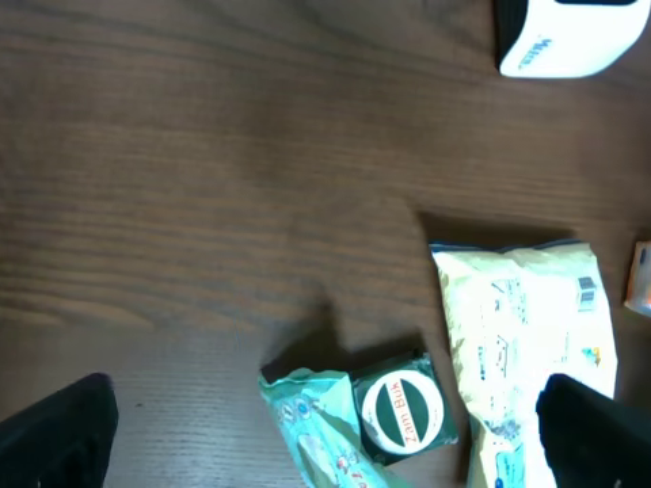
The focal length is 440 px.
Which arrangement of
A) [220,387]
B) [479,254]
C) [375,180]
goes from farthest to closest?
[375,180] > [220,387] > [479,254]

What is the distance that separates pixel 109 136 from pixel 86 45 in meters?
0.070

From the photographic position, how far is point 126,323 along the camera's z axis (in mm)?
304

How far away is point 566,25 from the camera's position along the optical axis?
0.971 ft

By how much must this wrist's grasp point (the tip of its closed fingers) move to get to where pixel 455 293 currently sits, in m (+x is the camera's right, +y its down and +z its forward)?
(0.084, -0.002, 0.186)

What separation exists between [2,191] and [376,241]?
26.6cm

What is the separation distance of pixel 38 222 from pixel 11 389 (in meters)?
0.114

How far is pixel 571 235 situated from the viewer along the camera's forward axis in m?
0.344

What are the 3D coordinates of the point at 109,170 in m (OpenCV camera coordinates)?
(-0.154, -0.053, 0.311)

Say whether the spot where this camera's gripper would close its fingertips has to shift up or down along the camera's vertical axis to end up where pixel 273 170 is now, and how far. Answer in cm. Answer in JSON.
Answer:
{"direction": "up", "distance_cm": 8.8}

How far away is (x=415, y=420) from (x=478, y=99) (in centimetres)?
24.5

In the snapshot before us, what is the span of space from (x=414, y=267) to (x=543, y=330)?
95 mm

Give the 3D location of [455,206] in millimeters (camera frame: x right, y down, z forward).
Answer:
(99, -28, 336)

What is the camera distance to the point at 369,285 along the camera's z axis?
0.324m

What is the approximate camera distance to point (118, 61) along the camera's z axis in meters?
0.318

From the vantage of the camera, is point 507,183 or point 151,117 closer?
point 151,117

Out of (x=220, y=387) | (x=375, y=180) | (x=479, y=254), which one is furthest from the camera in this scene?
(x=375, y=180)

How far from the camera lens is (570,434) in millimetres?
79

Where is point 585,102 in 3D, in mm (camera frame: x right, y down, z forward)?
(210, -115, 355)

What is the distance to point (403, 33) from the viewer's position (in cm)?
34.3

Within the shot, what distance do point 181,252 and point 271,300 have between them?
0.073 metres

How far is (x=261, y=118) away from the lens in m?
0.326

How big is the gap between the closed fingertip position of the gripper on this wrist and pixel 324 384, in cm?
17.4

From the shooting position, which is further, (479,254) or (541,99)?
(541,99)

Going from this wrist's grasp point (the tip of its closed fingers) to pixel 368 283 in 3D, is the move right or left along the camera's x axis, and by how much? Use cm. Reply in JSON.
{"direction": "right", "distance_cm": 3.3}

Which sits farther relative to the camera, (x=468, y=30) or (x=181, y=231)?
(x=468, y=30)

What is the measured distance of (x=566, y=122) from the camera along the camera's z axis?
0.352 meters
